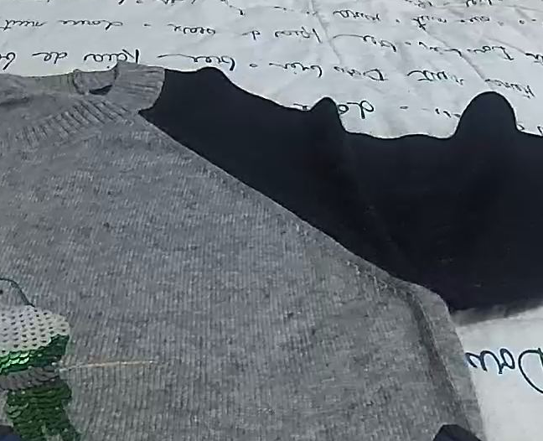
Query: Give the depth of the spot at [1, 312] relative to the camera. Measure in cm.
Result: 20.2cm
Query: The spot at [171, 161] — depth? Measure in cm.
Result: 29.6cm
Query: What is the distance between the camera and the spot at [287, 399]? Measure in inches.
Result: 7.4in
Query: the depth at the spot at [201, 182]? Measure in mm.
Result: 285mm
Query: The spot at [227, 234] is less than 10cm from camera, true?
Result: no
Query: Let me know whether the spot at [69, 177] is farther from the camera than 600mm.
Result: no
